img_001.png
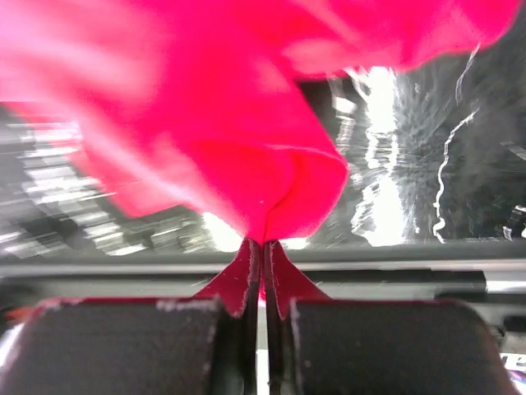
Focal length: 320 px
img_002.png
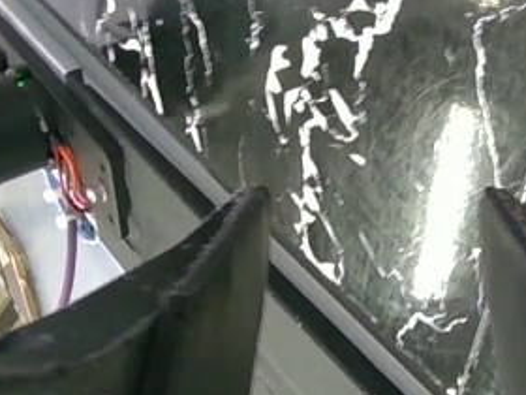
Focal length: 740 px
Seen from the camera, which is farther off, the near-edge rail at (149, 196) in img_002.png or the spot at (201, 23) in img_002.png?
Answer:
The near-edge rail at (149, 196) in img_002.png.
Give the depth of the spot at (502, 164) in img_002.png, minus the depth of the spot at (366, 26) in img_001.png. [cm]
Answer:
5.1 centimeters.
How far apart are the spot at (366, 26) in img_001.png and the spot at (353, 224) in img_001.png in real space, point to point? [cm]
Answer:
11.7 centimeters.
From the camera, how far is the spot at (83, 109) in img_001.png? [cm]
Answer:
17.6 centimeters.
